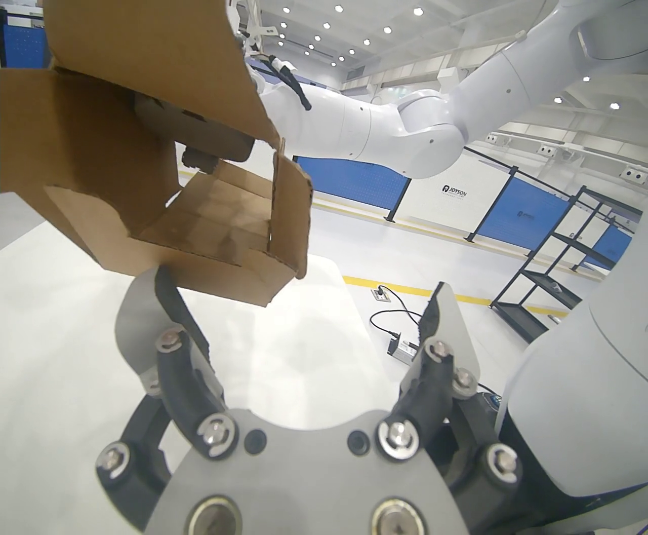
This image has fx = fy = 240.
Pick the farther one: the spot at pixel column 62, row 321 or the spot at pixel column 544, row 294.
spot at pixel column 544, row 294
Pick the farther one: the spot at pixel column 293, row 51 or the spot at pixel column 269, row 355.
spot at pixel column 293, row 51
Pick the farther one: the spot at pixel column 136, row 155 or the spot at pixel column 127, row 339.
spot at pixel column 136, row 155
The spot at pixel column 508, row 84 — depth (millimeters)? Roughly is fine. Digits only.
280
How much distance lies between the spot at pixel column 269, row 355 and the spot at pixel column 293, row 51, point to point (millimeters)? Roughly is fine. Digits only.
7153
What is the distance between the spot at pixel column 127, row 339 and the spot at pixel column 508, row 84, measured point to point (millimeters)? Roughly is fine. Digits only.
451
